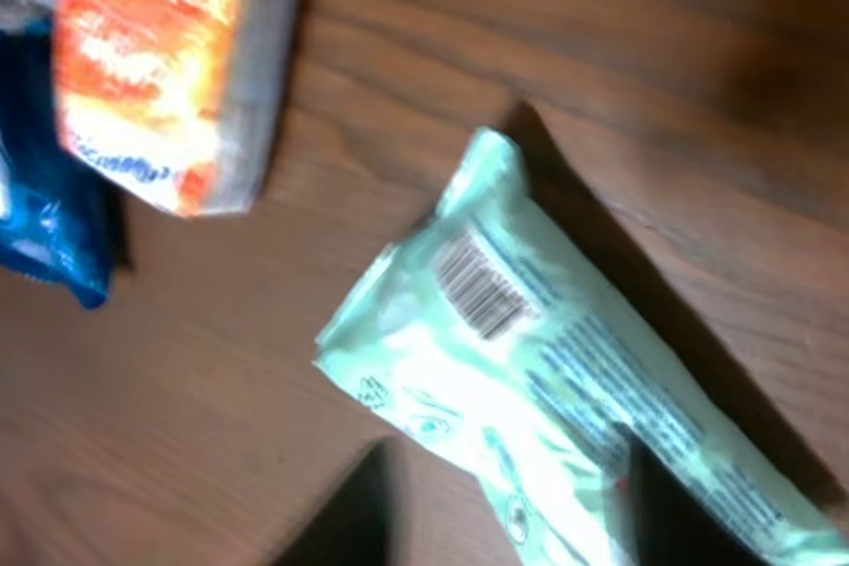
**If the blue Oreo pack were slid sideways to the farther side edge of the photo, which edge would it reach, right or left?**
right

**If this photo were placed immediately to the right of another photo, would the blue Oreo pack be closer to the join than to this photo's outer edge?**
yes

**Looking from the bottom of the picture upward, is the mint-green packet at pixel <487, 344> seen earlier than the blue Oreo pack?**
yes

